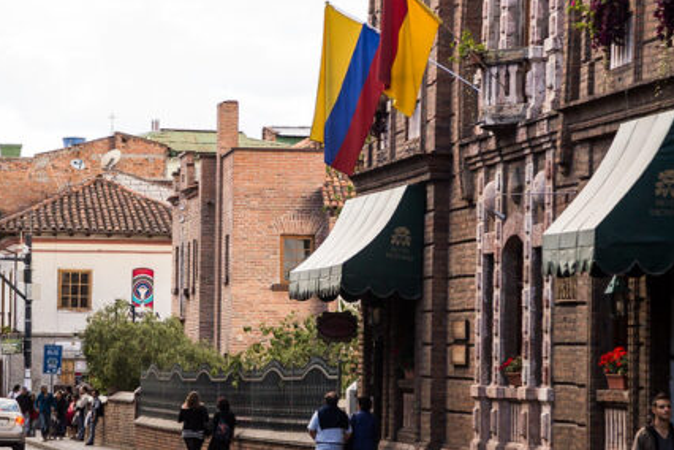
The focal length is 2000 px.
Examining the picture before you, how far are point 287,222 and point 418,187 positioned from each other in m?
37.8

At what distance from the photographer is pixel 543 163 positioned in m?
24.8

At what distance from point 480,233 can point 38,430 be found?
157 ft

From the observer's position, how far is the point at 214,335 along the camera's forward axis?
69.2 meters

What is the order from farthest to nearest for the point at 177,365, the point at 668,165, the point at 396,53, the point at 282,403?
the point at 177,365, the point at 282,403, the point at 396,53, the point at 668,165

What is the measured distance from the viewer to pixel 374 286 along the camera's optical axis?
2888 cm

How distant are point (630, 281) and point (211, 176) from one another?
49.2 metres

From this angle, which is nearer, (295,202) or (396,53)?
(396,53)

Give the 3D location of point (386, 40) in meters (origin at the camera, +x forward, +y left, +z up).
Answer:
(26.08, -0.65, 2.40)

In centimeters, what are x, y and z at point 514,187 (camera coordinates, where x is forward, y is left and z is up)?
(2579, -228, 48)

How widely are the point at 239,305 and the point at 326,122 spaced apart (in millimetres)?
38151

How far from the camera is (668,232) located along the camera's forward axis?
65.8 ft

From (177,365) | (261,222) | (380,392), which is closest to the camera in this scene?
(380,392)

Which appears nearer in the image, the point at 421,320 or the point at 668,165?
the point at 668,165

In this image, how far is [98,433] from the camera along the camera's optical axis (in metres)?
59.7

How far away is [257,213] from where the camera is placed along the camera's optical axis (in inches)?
2629

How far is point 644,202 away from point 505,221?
6033 mm

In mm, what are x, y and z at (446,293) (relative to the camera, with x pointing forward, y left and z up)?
(28781, -1577, -989)

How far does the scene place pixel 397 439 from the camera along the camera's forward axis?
3052cm

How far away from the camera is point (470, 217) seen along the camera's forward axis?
27.6m

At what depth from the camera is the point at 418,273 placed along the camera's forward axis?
96.4 feet

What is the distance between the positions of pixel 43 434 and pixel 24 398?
59.6 inches

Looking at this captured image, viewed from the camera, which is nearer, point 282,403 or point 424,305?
point 424,305
